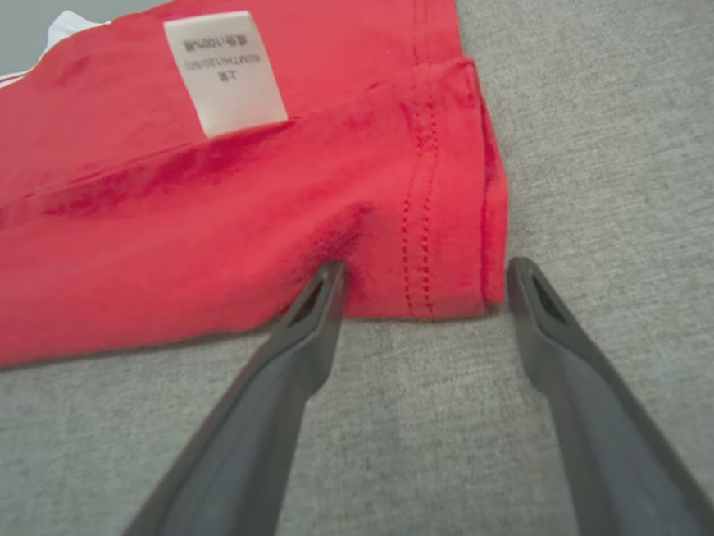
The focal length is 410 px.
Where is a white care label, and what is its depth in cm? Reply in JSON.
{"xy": [212, 40], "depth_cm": 10.7}
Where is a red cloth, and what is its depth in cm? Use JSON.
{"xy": [125, 233], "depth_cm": 13.8}
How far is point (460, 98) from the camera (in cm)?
11.8
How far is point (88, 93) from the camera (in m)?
0.21
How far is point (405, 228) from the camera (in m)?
0.10
